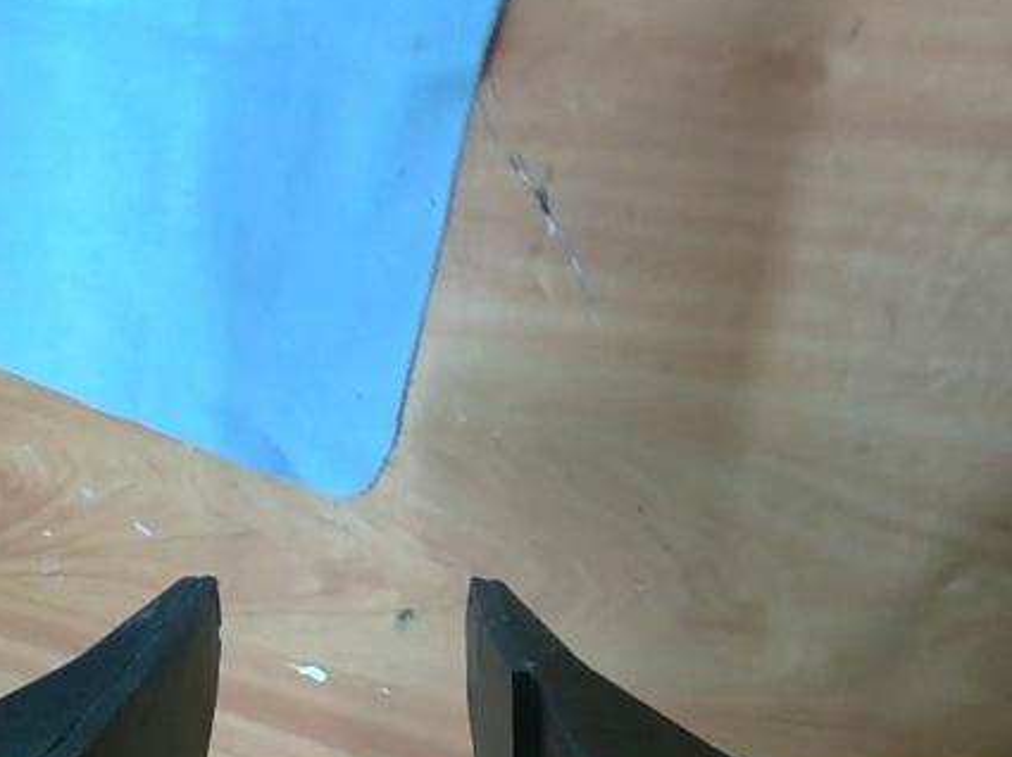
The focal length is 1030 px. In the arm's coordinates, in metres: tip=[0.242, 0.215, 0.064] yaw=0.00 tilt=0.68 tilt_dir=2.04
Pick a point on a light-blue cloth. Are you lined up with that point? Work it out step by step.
Light-blue cloth: pixel (141, 96)
Spot straight below the gripper: (437, 512)
Error right in the image ~ -0.056 m
Error up in the image ~ 0.075 m
Image right, in the arm's axes = (cos(yaw), sin(yaw)) = (cos(0.00), sin(0.00)) = (1.000, 0.000)
Image up, in the arm's axes = (-sin(yaw), cos(yaw)) = (0.000, 1.000)
Move = error right * image right + error up * image up = -0.056 * (1.000, 0.000) + 0.075 * (0.000, 1.000) = (-0.056, 0.075) m
New position = tip + move = (0.242, 0.215) + (-0.056, 0.075) = (0.186, 0.290) m
Length of the move = sqrt((-0.056)**2 + 0.075**2) = 0.094 m
Lined up (within 0.02 m)? 0.094 >= 0.02, so no
